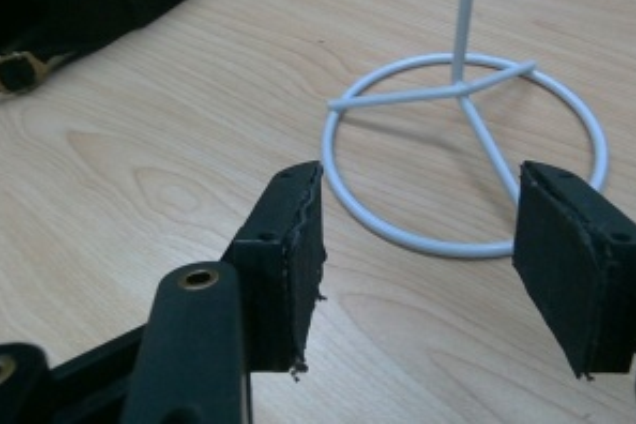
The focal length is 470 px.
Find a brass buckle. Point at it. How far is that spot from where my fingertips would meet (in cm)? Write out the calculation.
Where the fingertips would meet: pixel (416, 202), depth ≈ 11.2 cm
Brass buckle: pixel (16, 71), depth ≈ 26.2 cm
Ahead = object depth - fingertip depth = 26.2 - 11.2 = 15.0 cm
Right of the fingertips ≈ -21.6 cm
Down from the fingertips ≈ -6.3 cm
Distance = √(ahead² + right² + down²) = √(15.0² + (-21.6)² + (-6.3)²) = 27.0 cm
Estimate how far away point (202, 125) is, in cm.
24.5
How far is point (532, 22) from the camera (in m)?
0.295
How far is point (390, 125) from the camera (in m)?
0.238
